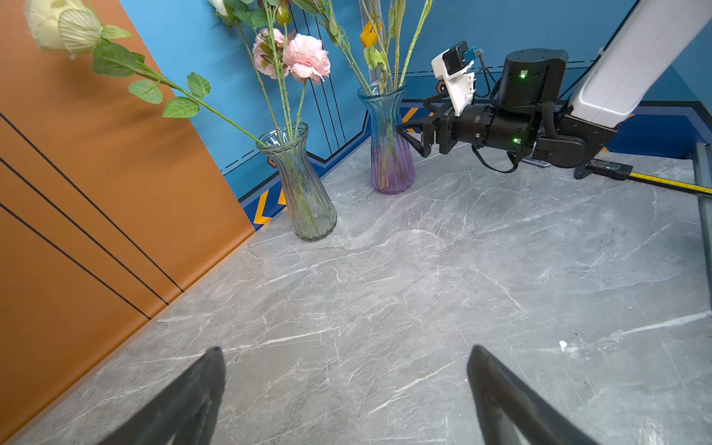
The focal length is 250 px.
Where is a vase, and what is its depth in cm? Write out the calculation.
Pixel: (391, 158)
Edge pixels: (381, 93), (393, 194)
Apparent span = √((393 - 381)² + (194 - 93)²) = 102 px
Physical span ≈ 21.2 cm
Distance = focal length · physical span / apparent span = 250 · 21.2 / 102 = 52.0 cm
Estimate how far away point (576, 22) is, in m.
0.505
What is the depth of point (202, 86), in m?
0.401
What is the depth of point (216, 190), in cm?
56.4
